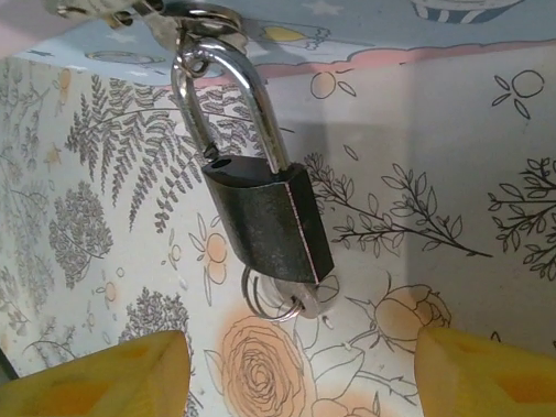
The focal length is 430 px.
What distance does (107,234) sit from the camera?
8.08 inches

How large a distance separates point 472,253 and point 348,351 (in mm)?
43

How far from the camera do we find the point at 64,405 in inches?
2.95

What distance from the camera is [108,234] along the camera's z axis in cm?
20.4

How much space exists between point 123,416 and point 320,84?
0.09 m

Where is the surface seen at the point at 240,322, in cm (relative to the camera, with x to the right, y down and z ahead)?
(-1.2, 3.7, 14.3)

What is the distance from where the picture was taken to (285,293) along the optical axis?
124mm

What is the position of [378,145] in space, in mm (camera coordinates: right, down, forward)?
(25, -16, 106)

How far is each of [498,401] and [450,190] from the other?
46 mm

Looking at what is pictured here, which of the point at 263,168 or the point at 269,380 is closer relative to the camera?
the point at 263,168

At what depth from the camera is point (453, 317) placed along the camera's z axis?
0.310 ft

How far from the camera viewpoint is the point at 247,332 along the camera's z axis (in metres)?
0.14

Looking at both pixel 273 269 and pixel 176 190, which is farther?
pixel 176 190

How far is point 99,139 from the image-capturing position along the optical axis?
8.26 inches

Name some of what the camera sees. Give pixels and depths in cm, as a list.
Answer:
- key (311, 303): 11.9 cm
- padlock (269, 223): 9.6 cm

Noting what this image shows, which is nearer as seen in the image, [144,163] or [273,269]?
[273,269]

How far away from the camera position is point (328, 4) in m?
0.07

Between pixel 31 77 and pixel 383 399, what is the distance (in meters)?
0.28
